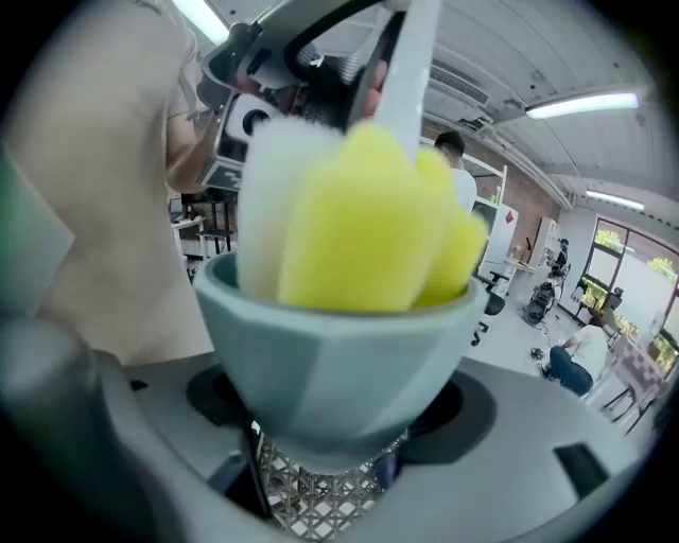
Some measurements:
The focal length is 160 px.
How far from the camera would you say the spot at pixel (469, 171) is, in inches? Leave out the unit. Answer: 64.5
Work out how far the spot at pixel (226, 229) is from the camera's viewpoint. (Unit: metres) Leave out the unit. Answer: 1.879
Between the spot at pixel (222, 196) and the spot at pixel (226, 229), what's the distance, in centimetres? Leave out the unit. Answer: 44.9
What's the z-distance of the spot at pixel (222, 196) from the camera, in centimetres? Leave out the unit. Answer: 163.1
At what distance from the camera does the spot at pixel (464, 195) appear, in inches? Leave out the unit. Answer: 32.0
